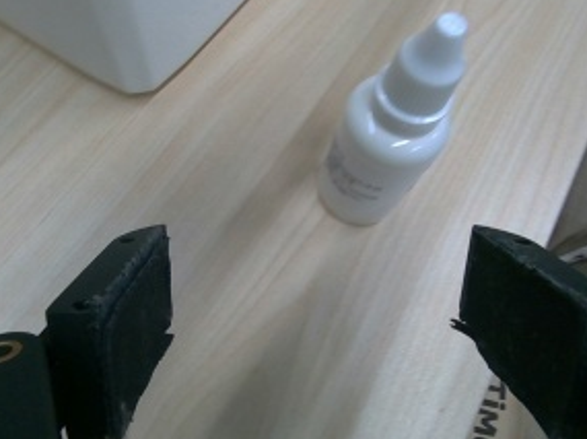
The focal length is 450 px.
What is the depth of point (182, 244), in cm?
16.2
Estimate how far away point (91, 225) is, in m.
0.162
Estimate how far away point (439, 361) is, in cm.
15.7
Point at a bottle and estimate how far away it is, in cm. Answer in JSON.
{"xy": [394, 132], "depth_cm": 11.9}
